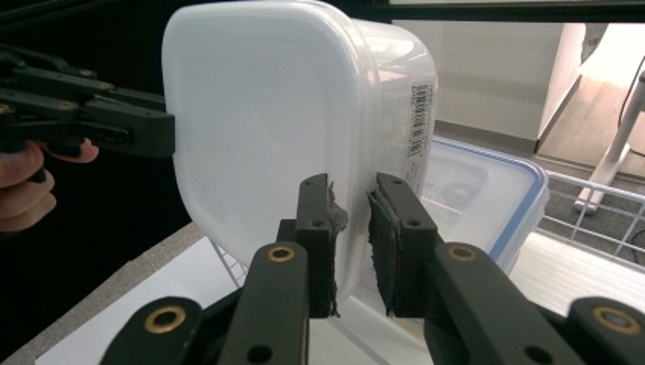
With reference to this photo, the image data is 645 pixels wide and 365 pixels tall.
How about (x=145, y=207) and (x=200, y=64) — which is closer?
(x=200, y=64)

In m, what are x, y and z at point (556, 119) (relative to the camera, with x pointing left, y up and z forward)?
(-1.223, 0.328, 1.714)

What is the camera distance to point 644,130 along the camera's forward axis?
1.55 m

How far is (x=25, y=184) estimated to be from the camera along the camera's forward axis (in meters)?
0.20

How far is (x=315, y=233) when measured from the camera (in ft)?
0.24

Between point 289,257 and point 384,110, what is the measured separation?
0.06m

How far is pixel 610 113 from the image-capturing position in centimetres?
170.7

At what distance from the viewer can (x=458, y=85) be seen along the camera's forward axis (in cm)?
160.1

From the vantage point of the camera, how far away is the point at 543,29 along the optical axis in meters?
1.25

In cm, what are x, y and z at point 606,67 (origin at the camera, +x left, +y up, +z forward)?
(-177.3, 71.5, 204.9)

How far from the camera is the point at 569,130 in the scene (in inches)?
65.71

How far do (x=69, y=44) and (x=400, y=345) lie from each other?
111.9 centimetres

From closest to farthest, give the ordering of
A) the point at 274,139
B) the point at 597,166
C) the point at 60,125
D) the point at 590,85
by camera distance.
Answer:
the point at 274,139
the point at 60,125
the point at 597,166
the point at 590,85

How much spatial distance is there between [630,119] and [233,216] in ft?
5.54

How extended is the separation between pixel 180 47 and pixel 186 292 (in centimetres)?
44.7

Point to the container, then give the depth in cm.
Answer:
[265, 114], 14.6 cm

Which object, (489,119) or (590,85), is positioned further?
(590,85)

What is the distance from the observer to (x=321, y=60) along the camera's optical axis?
10.3 cm

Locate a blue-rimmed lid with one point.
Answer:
(487, 196)
